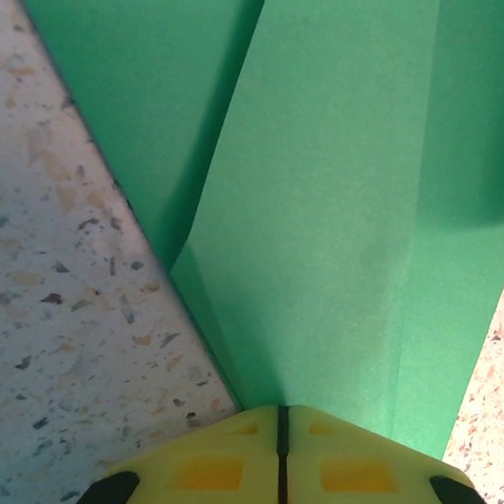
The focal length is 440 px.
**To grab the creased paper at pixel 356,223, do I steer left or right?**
right

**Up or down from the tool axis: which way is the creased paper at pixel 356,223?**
up

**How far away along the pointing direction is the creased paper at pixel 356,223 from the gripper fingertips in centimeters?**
1.6

